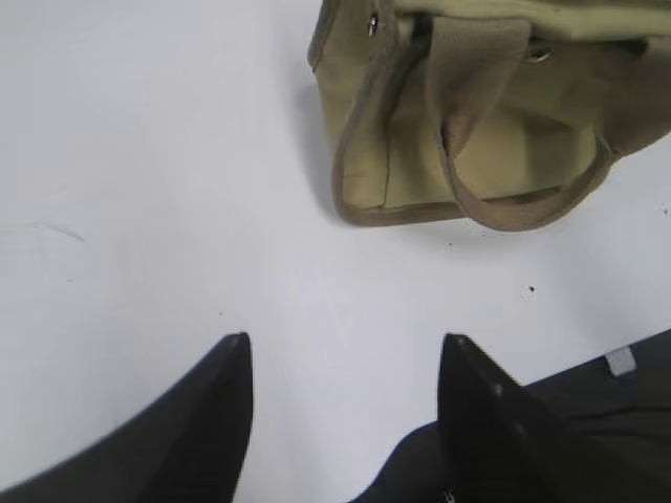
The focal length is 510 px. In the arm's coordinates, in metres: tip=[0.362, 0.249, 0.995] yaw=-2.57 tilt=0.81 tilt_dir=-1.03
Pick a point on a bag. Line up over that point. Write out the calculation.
Bag: at (362, 146)
Going straight down, the gripper lands at: (326, 444)
Error right in the picture ~ 0.019 m
Error up in the picture ~ 0.177 m
Picture right, in the arm's axes = (cos(yaw), sin(yaw)) = (cos(-2.57), sin(-2.57)) = (-0.841, -0.541)
Picture up, in the arm's axes = (-sin(yaw), cos(yaw)) = (0.541, -0.841)
Move = error right * picture right + error up * picture up = 0.019 * (-0.841, -0.541) + 0.177 * (0.541, -0.841) = (0.080, -0.159) m
Target = tip + move = (0.362, 0.249) + (0.080, -0.159) = (0.442, 0.090) m
Distance to move = sqrt(0.080**2 + (-0.159)**2) = 0.178 m
Already lined up (within 0.02 m)? 0.178 >= 0.02, so no
